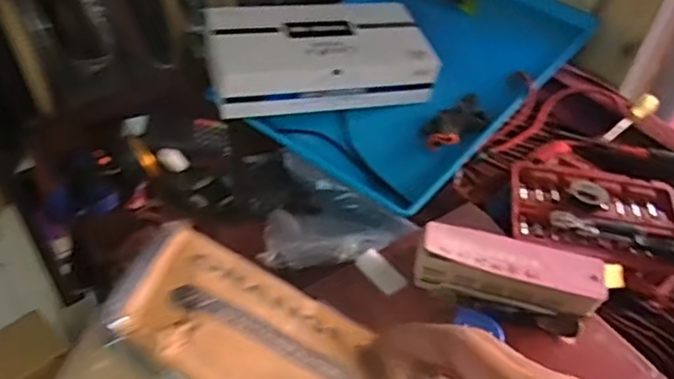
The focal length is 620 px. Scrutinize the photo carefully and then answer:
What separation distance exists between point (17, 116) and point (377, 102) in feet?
2.50

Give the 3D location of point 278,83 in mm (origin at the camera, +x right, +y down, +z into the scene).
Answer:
(-102, -184, 1079)

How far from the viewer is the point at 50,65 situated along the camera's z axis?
4.442ft

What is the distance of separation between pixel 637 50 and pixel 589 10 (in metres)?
0.14

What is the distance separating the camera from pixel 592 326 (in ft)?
2.71

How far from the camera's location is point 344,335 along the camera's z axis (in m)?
0.30

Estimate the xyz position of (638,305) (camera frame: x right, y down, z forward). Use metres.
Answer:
(0.425, 0.164, 0.893)

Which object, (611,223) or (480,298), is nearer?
(480,298)

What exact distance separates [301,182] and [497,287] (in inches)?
13.95

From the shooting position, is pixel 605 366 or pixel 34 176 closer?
pixel 605 366

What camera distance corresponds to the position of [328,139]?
1.08m

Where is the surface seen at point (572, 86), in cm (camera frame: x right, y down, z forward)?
(45.3, -19.9, 120.3)

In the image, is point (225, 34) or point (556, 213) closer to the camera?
point (556, 213)

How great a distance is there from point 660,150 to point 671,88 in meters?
0.60

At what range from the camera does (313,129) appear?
3.650 feet

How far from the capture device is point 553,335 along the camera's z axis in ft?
2.67

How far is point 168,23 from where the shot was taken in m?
1.41

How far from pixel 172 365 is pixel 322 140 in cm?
88.0

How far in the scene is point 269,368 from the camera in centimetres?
24.2

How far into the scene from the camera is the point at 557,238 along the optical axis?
93.0 cm

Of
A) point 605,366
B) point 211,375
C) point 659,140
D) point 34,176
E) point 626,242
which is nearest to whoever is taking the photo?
point 211,375

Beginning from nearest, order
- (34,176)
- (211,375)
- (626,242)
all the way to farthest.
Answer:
(211,375), (626,242), (34,176)

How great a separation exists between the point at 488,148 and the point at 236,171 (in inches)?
17.92
